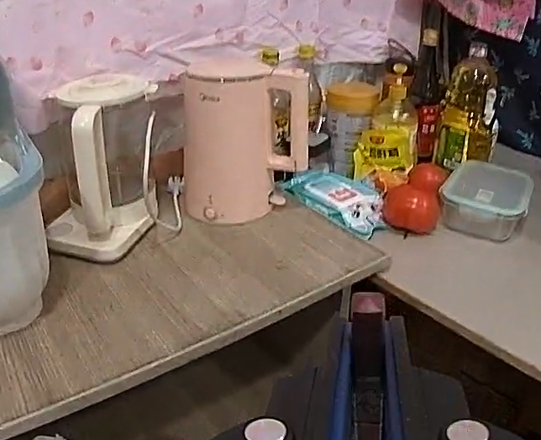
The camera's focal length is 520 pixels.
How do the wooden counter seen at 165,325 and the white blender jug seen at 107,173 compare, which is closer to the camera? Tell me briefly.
the wooden counter

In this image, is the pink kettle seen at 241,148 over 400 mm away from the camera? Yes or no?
Yes.

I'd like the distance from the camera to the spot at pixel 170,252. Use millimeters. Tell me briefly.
Somewhere near 729 mm.

